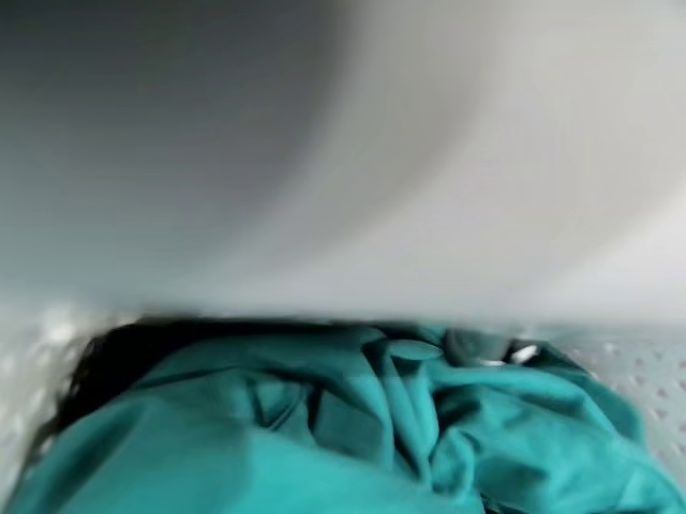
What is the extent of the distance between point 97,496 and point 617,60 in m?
0.139

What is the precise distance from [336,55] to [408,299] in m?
0.057

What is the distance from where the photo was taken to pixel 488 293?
0.086 m

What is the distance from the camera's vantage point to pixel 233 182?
0.086 meters

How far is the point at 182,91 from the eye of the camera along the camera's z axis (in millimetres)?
71

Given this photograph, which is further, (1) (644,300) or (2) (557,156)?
(1) (644,300)

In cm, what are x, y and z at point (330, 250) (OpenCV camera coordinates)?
(-0.6, -0.8, 10.3)

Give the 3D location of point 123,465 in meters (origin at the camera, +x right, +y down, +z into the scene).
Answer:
(-0.042, 0.035, 0.062)

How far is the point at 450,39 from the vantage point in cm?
7.0

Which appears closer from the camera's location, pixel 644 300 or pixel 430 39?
pixel 430 39

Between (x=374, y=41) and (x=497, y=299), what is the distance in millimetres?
66

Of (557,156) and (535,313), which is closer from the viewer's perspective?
(557,156)

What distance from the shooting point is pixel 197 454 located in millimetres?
64

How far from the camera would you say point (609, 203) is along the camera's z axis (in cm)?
9.5

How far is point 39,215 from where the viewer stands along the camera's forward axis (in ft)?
0.280

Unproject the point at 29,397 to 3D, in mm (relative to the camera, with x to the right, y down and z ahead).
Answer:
(-71, 27, 73)

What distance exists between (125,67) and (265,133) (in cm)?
2.9

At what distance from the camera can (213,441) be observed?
0.214 feet

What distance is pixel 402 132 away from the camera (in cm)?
7.4

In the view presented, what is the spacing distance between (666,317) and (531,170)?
0.278ft

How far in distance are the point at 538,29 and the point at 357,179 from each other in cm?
4.9
